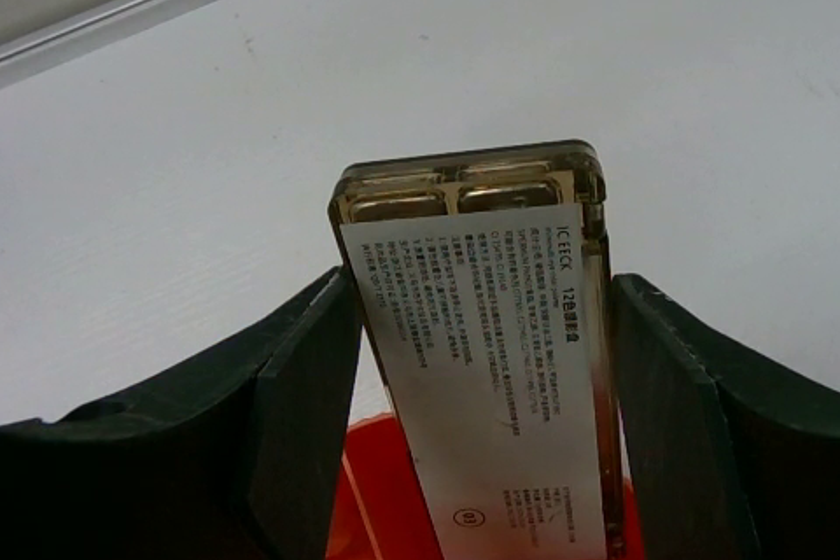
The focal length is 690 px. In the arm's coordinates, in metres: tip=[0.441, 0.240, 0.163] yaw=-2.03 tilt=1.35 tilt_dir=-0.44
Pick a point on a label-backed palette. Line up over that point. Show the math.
Label-backed palette: at (475, 214)
Where the gripper would land: (484, 288)
Offset right in the picture ≈ 0.001 m
Offset up in the picture ≈ 0.005 m
Picture right, in the arm's axes = (cos(yaw), sin(yaw)) = (cos(-2.03), sin(-2.03)) = (-0.443, -0.896)
Picture up, in the arm's axes = (-sin(yaw), cos(yaw)) = (0.896, -0.443)
Move = offset right * picture right + offset up * picture up = 0.001 * (-0.443, -0.896) + 0.005 * (0.896, -0.443) = (0.004, -0.003) m
New position = tip + move = (0.441, 0.240) + (0.004, -0.003) = (0.445, 0.237) m
Distance to move = sqrt(0.004^2 + (-0.003)^2) = 0.005 m
Lined up before moving (within 0.02 m)? 0.005 < 0.02, so yes
